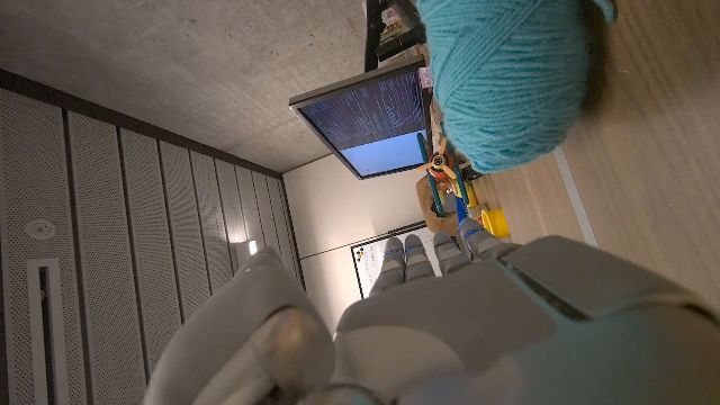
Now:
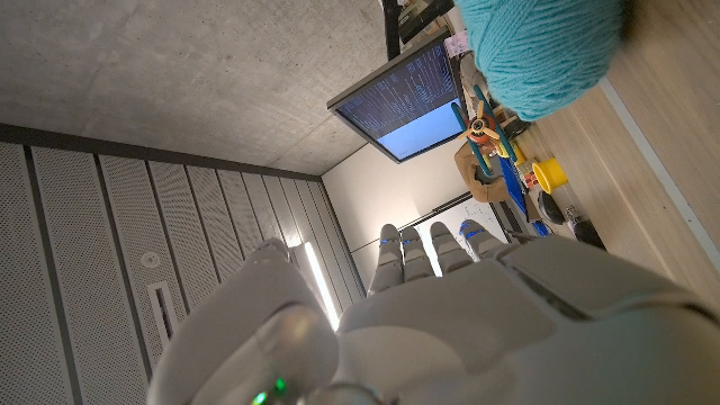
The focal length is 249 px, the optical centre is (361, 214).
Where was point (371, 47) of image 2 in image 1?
[353, 58]
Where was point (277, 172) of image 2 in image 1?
[232, 159]
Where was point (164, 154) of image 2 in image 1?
[92, 108]
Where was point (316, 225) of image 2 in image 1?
[267, 225]
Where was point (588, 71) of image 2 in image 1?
[547, 134]
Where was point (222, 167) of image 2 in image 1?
[166, 139]
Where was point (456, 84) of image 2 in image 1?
[424, 116]
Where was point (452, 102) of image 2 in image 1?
[418, 133]
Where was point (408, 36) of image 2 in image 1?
[385, 55]
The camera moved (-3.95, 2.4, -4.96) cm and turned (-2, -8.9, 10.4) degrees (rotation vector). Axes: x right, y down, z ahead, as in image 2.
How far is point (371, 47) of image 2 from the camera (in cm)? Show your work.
In image 1: (353, 58)
Lens distortion: small, but non-square pixels can throw off triangulation
Depth: about 146.2 cm
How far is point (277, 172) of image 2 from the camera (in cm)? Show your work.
In image 1: (232, 159)
Lens distortion: small
With the camera's turn undone = (232, 159) rotated by (2, 8.9, -10.4) degrees = (269, 173)
Shift in x = 269 - 277 = -8 px, too small to triangulate
Depth: about 223.4 cm
